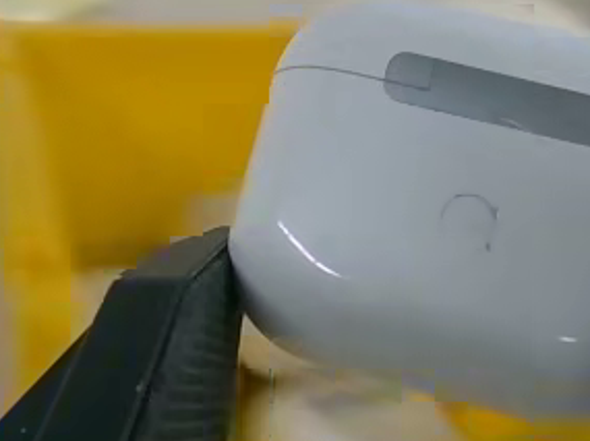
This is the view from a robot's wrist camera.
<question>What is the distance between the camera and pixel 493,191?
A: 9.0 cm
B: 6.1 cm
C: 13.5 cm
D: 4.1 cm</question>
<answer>A</answer>
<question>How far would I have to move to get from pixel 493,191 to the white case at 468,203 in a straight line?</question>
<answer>0.3 cm</answer>
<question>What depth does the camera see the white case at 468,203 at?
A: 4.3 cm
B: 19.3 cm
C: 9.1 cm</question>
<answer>C</answer>
